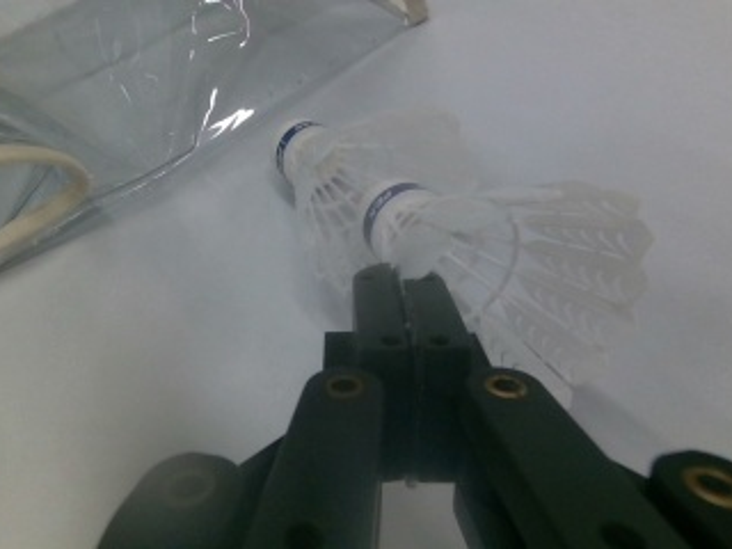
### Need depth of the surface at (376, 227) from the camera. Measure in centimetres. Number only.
14.4

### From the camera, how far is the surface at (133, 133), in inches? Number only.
9.5

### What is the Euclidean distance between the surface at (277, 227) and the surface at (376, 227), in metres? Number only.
0.065

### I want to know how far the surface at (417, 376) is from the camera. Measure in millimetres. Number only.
82

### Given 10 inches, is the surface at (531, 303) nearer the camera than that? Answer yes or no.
Yes.

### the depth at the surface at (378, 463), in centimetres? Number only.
6.0

